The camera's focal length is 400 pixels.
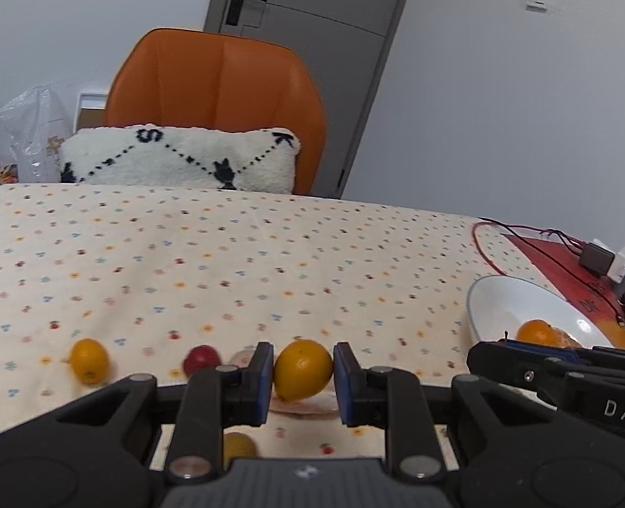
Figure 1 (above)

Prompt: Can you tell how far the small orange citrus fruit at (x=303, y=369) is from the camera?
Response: 13.2 cm

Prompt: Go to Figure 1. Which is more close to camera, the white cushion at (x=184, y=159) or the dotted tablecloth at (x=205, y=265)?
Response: the dotted tablecloth

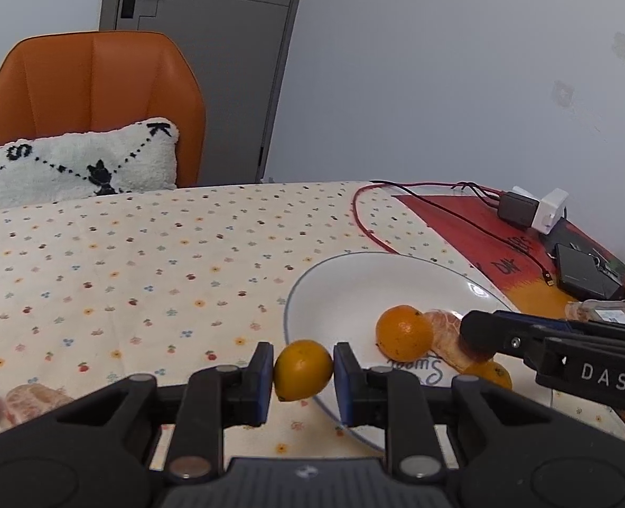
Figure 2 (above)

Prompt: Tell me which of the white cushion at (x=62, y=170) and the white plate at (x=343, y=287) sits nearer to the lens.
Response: the white plate

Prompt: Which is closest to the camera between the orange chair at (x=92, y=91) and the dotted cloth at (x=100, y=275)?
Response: the dotted cloth

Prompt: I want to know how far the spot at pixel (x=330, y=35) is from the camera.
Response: 143.6 cm

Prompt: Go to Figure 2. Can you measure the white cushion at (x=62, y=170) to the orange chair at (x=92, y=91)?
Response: 22.0 cm

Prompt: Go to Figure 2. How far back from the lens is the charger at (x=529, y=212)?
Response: 56.4 cm

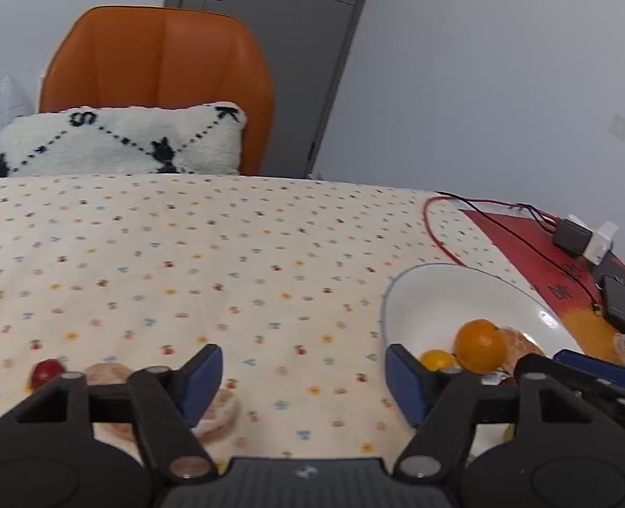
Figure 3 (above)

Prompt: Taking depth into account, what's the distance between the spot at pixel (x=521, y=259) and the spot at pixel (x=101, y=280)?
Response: 49.5 cm

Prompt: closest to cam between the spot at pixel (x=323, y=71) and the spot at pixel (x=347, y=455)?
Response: the spot at pixel (x=347, y=455)

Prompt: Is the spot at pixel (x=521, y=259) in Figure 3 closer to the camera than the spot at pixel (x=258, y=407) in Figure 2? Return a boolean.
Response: false

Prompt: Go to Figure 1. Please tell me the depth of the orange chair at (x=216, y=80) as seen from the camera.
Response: 78.4 cm

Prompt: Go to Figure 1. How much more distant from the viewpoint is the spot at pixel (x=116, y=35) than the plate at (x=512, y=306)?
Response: 95.1 cm

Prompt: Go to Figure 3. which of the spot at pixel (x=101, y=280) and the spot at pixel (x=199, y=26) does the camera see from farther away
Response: the spot at pixel (x=199, y=26)

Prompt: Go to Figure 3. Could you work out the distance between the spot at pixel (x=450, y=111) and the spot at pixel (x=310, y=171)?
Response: 101.9 cm

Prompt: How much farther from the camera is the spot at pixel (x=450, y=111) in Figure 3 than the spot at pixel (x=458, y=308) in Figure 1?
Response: 81.5 cm

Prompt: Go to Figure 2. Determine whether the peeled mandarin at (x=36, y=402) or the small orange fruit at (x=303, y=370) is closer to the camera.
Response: the small orange fruit

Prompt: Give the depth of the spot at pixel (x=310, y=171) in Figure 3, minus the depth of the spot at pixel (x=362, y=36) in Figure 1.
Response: 42.4 cm

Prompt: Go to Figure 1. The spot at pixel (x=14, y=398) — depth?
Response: 16.5 cm

